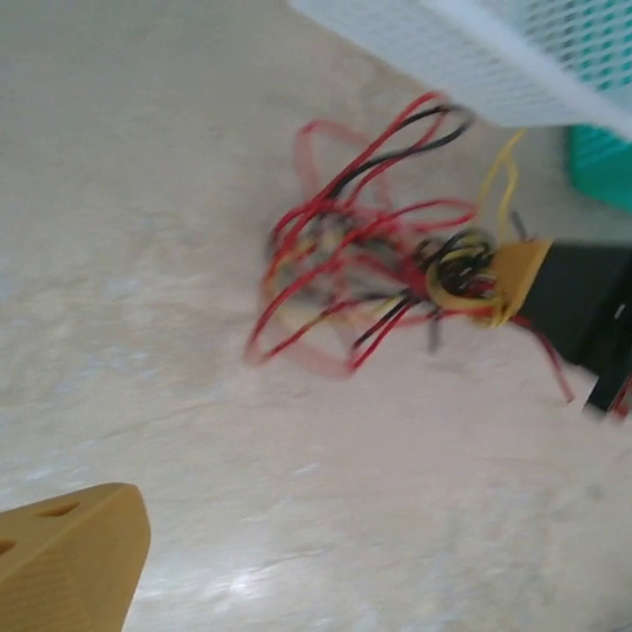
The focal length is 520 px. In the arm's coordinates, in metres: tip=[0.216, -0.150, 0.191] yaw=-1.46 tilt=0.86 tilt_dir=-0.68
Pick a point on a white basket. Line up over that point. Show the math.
White basket: pixel (527, 62)
Where the gripper would land: (141, 419)
Offset right in the image ~ 0.137 m
Offset up in the image ~ 0.172 m
Image right, in the arm's axes = (cos(yaw), sin(yaw)) = (cos(-1.46), sin(-1.46)) = (0.111, -0.994)
Image up, in the arm's axes = (-sin(yaw), cos(yaw)) = (0.994, 0.111)
Move = offset right * image right + offset up * image up = 0.137 * (0.111, -0.994) + 0.172 * (0.994, 0.111) = (0.186, -0.117) m
New position = tip + move = (0.216, -0.150) + (0.186, -0.117) = (0.402, -0.267) m
Distance to move = sqrt(0.186**2 + (-0.117)**2) = 0.220 m
Lined up before moving (within 0.02 m)? 0.220 >= 0.02, so no
